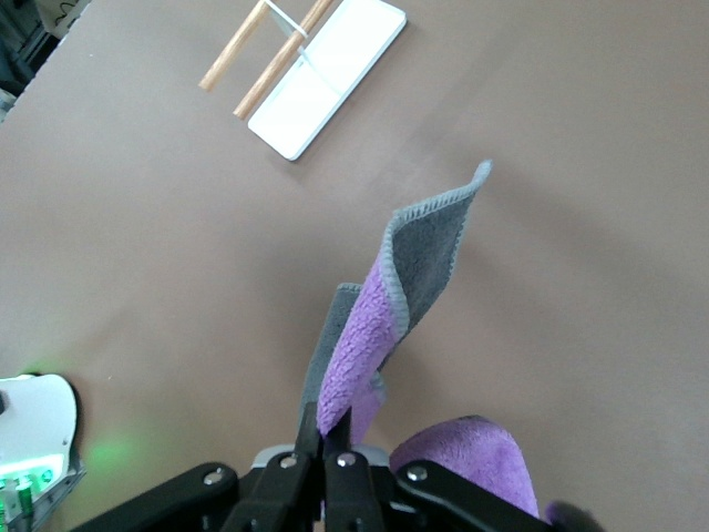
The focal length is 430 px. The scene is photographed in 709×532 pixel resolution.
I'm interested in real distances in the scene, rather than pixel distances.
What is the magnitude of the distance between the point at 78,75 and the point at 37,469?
0.706 m

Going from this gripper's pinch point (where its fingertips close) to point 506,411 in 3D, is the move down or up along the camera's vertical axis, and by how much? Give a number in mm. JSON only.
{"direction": "down", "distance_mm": 76}

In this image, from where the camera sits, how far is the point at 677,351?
36.2 centimetres

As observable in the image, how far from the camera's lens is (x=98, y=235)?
69.1 centimetres

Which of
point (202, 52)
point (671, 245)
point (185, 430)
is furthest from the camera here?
point (202, 52)

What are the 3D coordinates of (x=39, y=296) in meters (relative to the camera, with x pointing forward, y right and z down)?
(0.711, -0.532, 0.048)

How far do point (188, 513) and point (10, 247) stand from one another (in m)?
0.908

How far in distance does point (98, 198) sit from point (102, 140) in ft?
0.379

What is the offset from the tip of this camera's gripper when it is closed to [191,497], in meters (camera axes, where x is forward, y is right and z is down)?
(-0.062, -0.029, -0.005)

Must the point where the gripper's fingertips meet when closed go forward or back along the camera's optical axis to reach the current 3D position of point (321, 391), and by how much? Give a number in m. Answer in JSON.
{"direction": "back", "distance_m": 0.021}

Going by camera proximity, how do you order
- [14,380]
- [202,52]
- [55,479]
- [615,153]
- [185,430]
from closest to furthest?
1. [615,153]
2. [185,430]
3. [55,479]
4. [14,380]
5. [202,52]

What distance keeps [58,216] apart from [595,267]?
32.63 inches

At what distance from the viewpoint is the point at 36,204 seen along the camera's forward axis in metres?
0.781

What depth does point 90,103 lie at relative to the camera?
0.791m

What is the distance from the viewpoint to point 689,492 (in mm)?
338

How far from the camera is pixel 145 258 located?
63.5 cm

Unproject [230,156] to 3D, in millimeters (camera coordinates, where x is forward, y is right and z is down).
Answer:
(618, -183, -160)

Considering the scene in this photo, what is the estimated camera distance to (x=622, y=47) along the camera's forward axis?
44.3 centimetres

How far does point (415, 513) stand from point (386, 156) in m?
0.458

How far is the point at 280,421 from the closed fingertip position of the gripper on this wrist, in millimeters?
354

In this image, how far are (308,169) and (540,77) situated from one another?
0.291 meters

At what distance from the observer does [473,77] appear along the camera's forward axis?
50.0cm

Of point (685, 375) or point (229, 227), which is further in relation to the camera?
point (229, 227)

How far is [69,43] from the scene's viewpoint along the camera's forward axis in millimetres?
874

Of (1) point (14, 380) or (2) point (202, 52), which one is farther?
(2) point (202, 52)

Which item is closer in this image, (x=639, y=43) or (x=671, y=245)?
(x=671, y=245)

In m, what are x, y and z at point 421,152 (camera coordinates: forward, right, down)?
(0.502, 0.075, -0.135)
